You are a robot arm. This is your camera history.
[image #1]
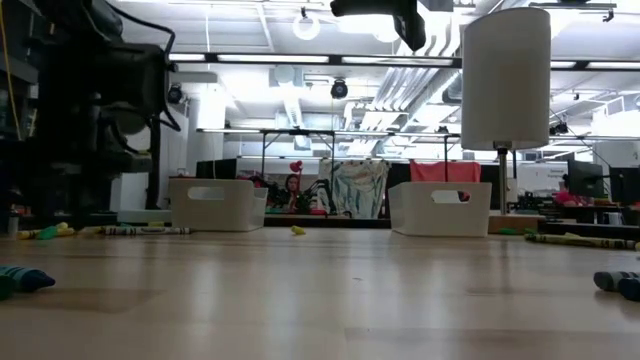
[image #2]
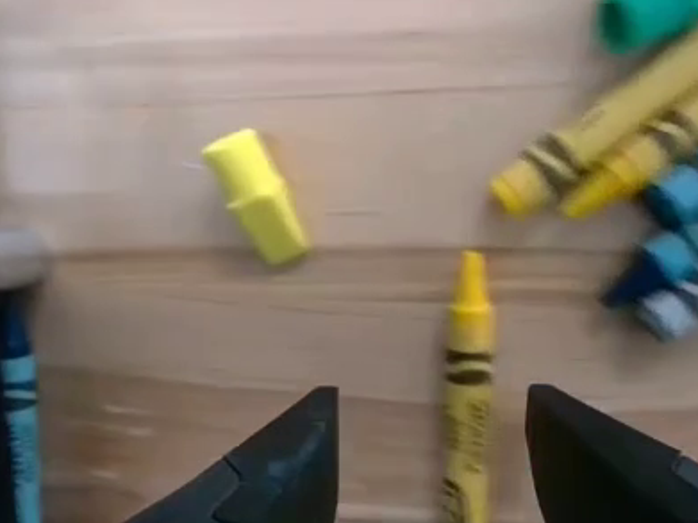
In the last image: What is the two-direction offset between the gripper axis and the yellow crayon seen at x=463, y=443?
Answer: 0.5 centimeters to the right, 0.6 centimeters down.
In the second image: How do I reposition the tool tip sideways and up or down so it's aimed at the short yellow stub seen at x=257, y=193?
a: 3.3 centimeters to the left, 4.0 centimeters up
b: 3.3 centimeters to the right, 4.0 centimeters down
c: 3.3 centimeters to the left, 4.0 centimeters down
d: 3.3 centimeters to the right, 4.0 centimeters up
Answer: a: 3.3 centimeters to the left, 4.0 centimeters up
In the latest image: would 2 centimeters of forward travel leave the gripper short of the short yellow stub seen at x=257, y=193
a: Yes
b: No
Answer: b: No
